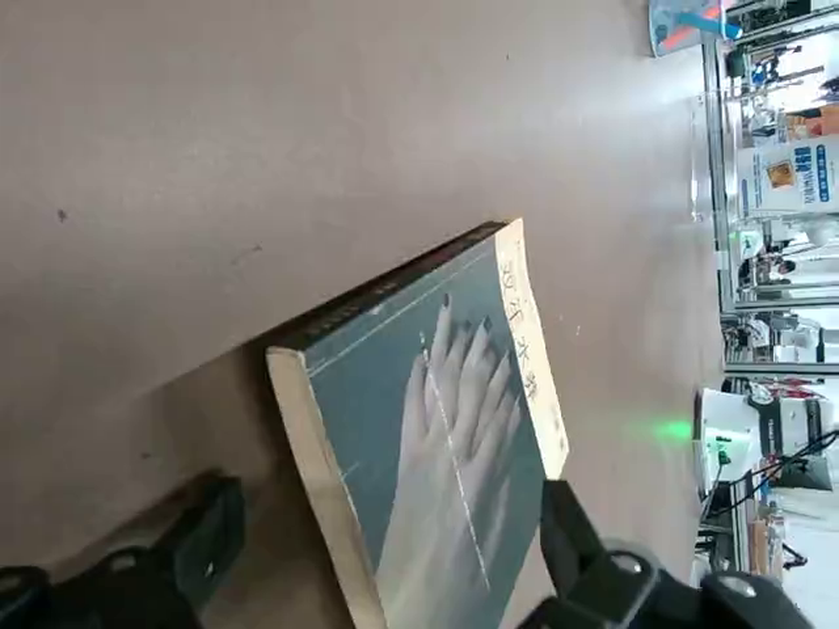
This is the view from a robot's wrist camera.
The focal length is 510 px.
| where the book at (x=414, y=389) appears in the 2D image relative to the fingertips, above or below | above |
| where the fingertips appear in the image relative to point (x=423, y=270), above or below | below |
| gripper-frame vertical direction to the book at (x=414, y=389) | up |
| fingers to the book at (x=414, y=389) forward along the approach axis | 3 centimeters |
